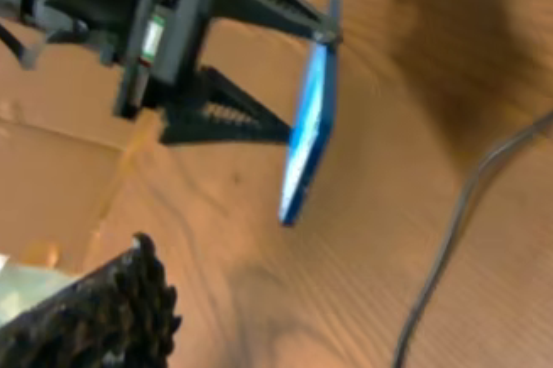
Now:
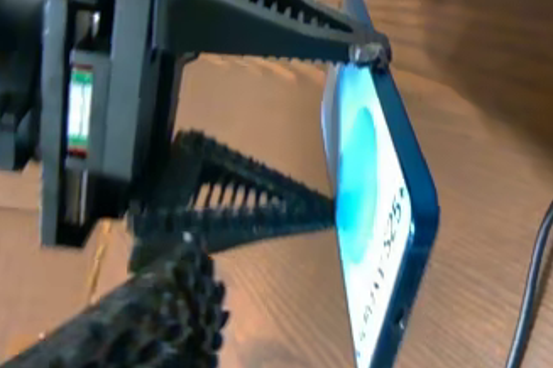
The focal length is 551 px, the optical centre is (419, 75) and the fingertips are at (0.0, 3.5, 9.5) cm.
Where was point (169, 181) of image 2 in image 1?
[192, 93]
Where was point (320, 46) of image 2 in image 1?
[297, 27]
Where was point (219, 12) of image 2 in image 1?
out of view
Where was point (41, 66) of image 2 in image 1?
[136, 10]
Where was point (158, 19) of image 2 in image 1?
out of view
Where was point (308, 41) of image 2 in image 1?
[290, 23]
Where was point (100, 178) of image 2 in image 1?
[155, 80]
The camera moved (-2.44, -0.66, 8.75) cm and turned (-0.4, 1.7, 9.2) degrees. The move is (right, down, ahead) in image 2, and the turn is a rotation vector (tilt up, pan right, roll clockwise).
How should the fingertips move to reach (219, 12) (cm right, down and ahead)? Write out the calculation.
In image 1: out of view, so can't triangulate
Depth by eye ≈ 15.9 cm
Right of the camera = (x - centre x) × depth / focal length = (219 - 419) × 15.9 / 551 = -5.8 cm
Down from the camera = (y - centre y) × depth / focal length = (12 - 75) × 15.9 / 551 = -1.8 cm
From the fingertips = (right, down, depth) - fingertips = (-5.8, -1.8, 15.9) - (0.0, 3.5, 9.5) = (-5.8, -5.3, 6.4) cm
Would the fingertips close on that exact spot? no
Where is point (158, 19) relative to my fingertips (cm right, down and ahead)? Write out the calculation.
In image 1: out of view, so can't triangulate
Depth by eye ≈ 15.3 cm
Right of the camera = (x - centre x) × depth / focal length = (158 - 419) × 15.3 / 551 = -7.2 cm
Down from the camera = (y - centre y) × depth / focal length = (19 - 75) × 15.3 / 551 = -1.6 cm
From the fingertips = (right, down, depth) - fingertips = (-7.2, -1.6, 15.3) - (0.0, 3.5, 9.5) = (-7.2, -5.1, 5.8) cm
Would the fingertips close on that exact spot? no
